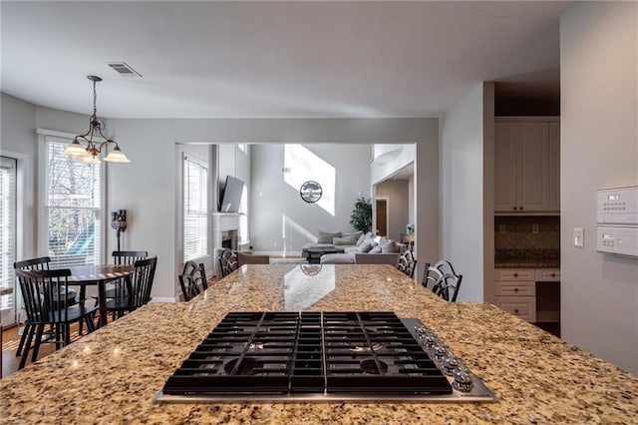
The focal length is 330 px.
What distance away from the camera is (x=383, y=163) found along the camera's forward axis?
9.27 meters

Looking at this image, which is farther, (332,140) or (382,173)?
(382,173)

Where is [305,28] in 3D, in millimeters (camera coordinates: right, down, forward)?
(-100, -1363, 2480)

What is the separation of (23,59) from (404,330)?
12.9ft

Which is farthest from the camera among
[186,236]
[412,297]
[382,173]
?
[382,173]

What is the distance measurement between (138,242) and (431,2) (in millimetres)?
4778

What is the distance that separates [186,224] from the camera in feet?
19.3

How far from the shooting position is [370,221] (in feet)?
35.2

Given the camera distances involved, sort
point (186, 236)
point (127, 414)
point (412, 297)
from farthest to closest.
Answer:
point (186, 236) > point (412, 297) > point (127, 414)

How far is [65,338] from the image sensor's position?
115 inches

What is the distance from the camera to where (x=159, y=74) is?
10.9ft

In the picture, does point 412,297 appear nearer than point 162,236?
Yes

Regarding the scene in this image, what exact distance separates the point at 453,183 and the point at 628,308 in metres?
2.74

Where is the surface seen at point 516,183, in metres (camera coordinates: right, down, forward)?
(2.16, -0.32, 3.65)

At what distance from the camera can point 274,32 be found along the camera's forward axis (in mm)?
2541

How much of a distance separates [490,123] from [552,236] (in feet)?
5.45

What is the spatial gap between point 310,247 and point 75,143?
6.94 meters

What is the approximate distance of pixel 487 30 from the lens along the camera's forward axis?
8.29ft

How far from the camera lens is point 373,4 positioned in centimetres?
219

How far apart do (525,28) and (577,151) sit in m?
1.04

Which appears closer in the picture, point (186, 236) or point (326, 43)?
point (326, 43)

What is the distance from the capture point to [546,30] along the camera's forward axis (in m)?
2.51

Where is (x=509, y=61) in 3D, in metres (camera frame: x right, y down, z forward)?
(1.74, -1.37, 3.05)
